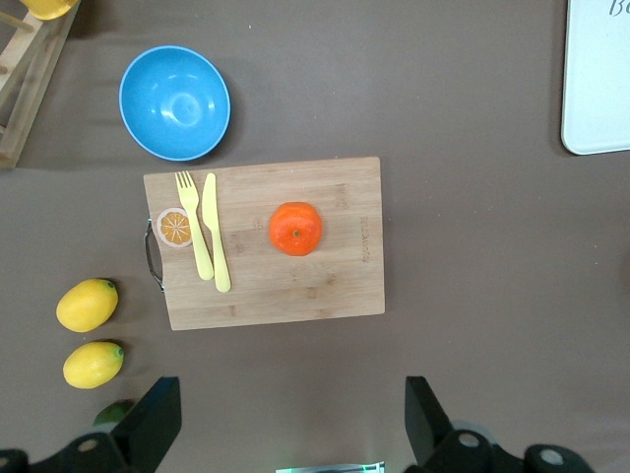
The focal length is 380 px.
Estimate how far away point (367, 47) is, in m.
0.511
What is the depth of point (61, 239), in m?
0.557
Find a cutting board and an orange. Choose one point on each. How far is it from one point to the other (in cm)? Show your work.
Cutting board: at (336, 281), depth ~ 57.5 cm
Orange: at (296, 226), depth ~ 49.2 cm
Offset in the image plane ~ 9.7 cm
Depth offset = 57.5 - 49.2 = 8.3 cm
Straight-line distance = sqrt(offset in the image plane**2 + depth offset**2) = sqrt(9.7**2 + 8.3**2) = 12.8 cm
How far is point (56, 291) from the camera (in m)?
0.575
